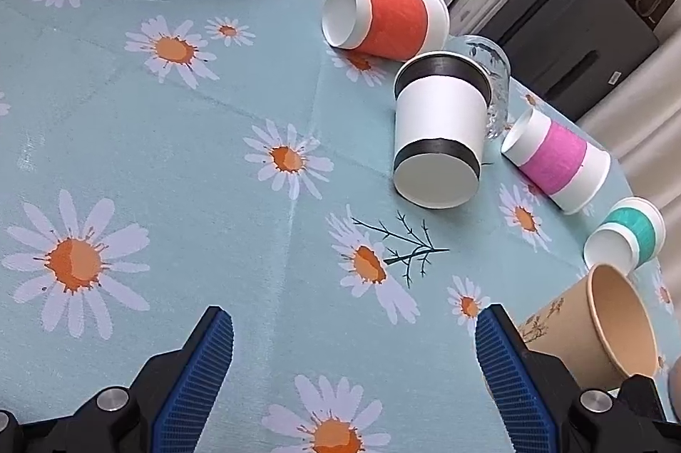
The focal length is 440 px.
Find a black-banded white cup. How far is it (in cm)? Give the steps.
Location: (440, 90)
Opposite edges: (395, 129), (486, 130)
Span in the image = sqrt((486 - 395)^2 + (130 - 129)^2) = 91 px
Physical span: about 6.1 cm
Depth = focal length * physical span / span in the image = 440 * 6.1 / 91 = 29.5 cm
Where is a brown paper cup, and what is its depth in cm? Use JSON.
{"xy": [595, 328], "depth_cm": 17.7}
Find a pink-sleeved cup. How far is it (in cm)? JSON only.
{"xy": [555, 158], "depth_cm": 37.4}
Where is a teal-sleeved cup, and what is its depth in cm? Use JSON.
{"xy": [630, 235], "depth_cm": 35.6}
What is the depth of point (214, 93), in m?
0.25
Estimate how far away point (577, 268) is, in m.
0.38
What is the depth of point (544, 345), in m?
0.20
